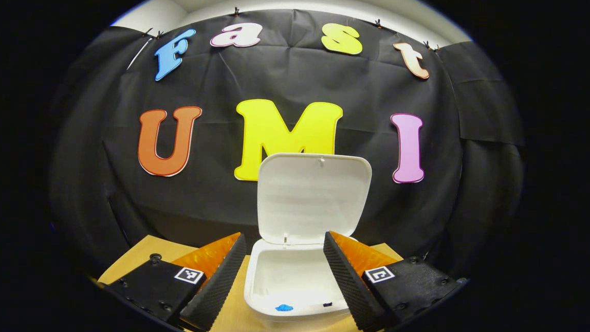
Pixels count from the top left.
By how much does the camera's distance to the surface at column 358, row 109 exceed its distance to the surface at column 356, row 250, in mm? Estimated 427 mm.
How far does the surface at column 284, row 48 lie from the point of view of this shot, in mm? The depth is 503 mm.
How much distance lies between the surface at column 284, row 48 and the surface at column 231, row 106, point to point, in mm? That's roughly 359 mm.
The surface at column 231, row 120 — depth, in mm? That's 506 mm.
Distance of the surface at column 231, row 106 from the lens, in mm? 503 mm from the camera.
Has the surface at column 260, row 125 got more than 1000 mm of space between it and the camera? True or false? false
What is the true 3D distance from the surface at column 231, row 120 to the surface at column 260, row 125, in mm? They're about 103 mm apart.
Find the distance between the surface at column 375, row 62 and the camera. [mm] Estimated at 524 mm.
